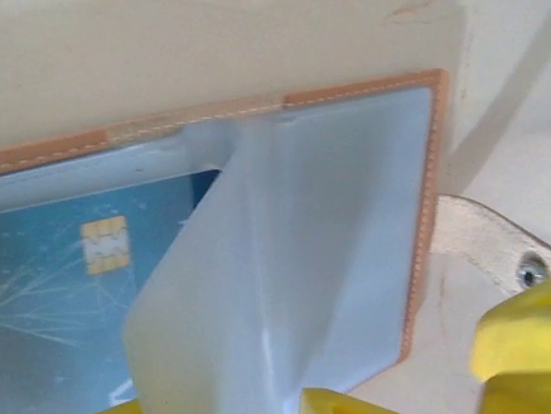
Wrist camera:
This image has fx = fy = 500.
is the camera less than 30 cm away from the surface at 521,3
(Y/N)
Y
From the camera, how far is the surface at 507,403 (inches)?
3.3 in
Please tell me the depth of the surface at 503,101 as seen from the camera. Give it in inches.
7.0 in
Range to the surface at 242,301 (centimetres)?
11.7 cm
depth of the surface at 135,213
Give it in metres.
0.093 m
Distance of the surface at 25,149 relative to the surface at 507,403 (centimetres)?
9.3 cm
